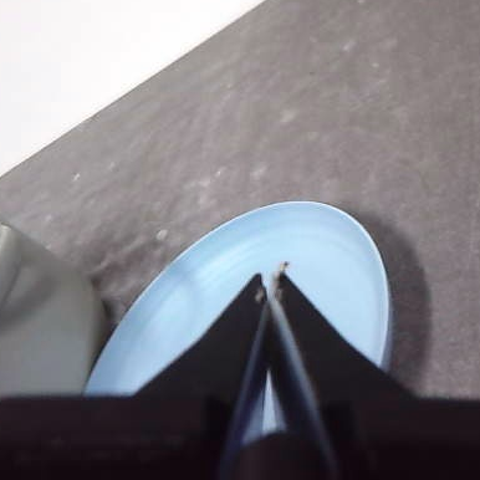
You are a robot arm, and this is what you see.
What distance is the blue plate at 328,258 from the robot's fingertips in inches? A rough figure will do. ~7 inches
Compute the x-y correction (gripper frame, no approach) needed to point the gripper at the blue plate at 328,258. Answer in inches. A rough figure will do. 1 inch right / 3 inches down
